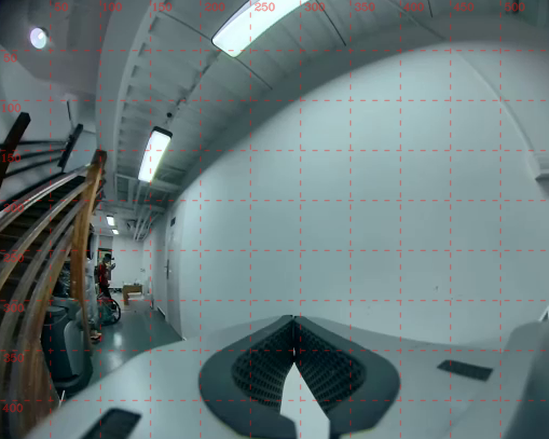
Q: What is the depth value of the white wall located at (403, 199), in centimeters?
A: 51
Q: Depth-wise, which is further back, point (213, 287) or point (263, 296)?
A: point (213, 287)
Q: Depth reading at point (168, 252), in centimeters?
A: 282
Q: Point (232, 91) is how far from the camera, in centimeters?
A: 140
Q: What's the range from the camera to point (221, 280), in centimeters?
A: 126
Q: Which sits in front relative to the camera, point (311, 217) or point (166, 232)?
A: point (311, 217)
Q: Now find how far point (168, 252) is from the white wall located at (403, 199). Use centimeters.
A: 348
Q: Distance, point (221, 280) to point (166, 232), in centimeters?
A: 261
